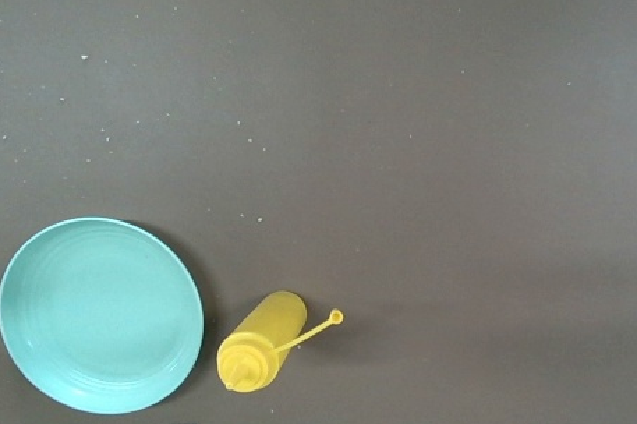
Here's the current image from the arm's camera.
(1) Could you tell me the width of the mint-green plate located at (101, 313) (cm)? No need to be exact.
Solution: Something like 20 centimetres.
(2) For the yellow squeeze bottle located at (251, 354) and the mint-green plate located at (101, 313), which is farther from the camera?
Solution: It would be the mint-green plate.
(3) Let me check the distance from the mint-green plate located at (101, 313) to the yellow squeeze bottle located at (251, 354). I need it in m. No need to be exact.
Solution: I get 0.24 metres.
